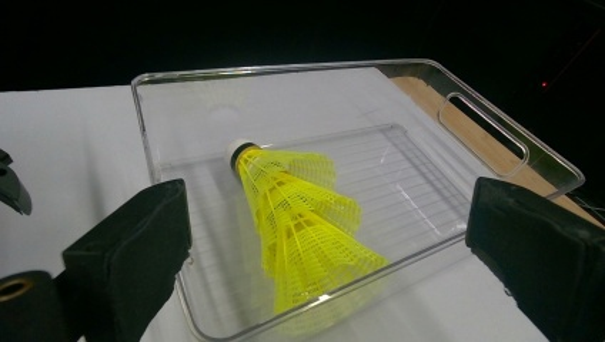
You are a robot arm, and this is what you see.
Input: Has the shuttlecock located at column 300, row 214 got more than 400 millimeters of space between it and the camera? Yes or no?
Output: No.
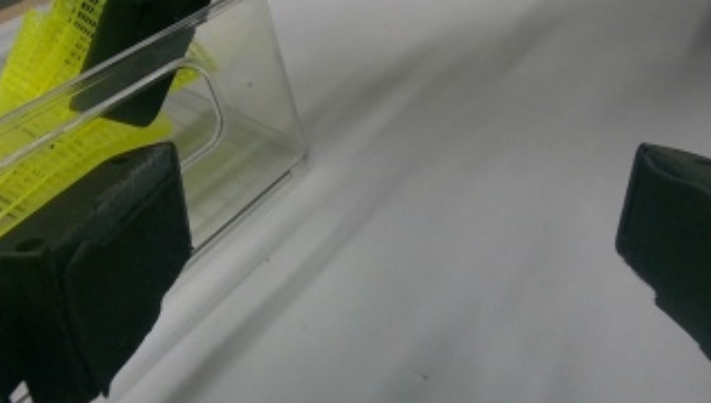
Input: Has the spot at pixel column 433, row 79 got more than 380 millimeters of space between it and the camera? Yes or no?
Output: No.
